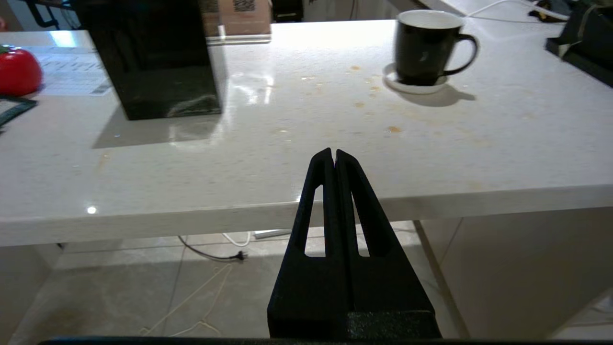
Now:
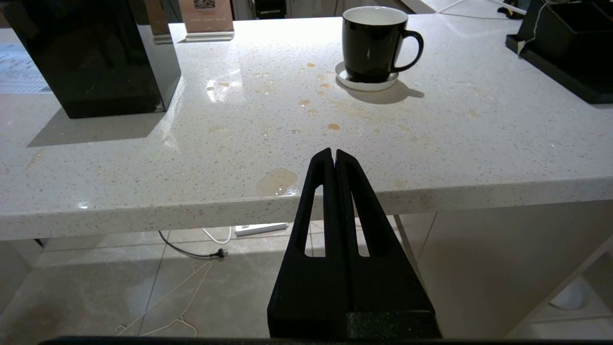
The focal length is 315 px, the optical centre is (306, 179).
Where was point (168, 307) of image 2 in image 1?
[190, 310]
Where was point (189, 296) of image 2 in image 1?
[211, 299]
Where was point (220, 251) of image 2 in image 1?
[240, 253]
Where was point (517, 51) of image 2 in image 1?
[559, 55]
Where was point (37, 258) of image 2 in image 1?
[57, 259]
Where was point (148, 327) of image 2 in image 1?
[171, 330]
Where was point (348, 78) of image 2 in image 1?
[398, 81]
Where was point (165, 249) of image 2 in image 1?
[184, 251]
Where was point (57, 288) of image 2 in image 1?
[78, 290]
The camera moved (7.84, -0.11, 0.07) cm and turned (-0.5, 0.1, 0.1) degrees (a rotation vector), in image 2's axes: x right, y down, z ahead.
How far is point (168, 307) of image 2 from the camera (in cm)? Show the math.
Same point in image 1: (190, 310)
Lens distortion: small
With the camera's turn undone = (190, 310) rotated by (0.5, -0.1, -0.1) degrees = (190, 307)
Parallax in x = 190 - 168 = 22 px
Pixels from centre = 190 - 306 = -116 px
Depth = (focal length × move right - pixels from centre × move ahead) / parallax = (315 × 7.84 - (-116) × 0.07) / 22 = (2469.6 - (-8.12)) / 22 = 2477.72 / 22 = 112.6 cm
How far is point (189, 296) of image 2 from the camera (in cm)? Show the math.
Same point in image 1: (211, 299)
Lens distortion: small
With the camera's turn undone = (211, 299) rotated by (0.5, -0.1, -0.1) degrees = (211, 296)
Parallax in x = 211 - 189 = 22 px
Pixels from centre = 211 - 306 = -95 px
Depth = (focal length × move right - pixels from centre × move ahead) / parallax = (315 × 7.84 - (-95) × 0.07) / 22 = (2469.6 - (-6.65)) / 22 = 2476.25 / 22 = 112.6 cm
